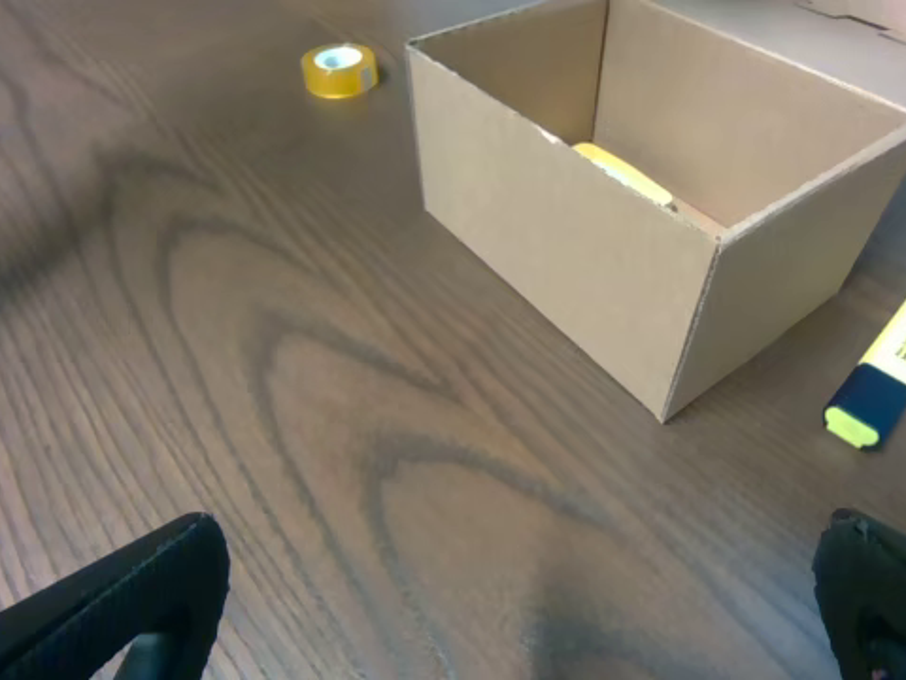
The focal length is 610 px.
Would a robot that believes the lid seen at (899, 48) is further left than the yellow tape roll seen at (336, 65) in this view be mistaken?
yes
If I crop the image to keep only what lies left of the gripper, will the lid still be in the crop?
no
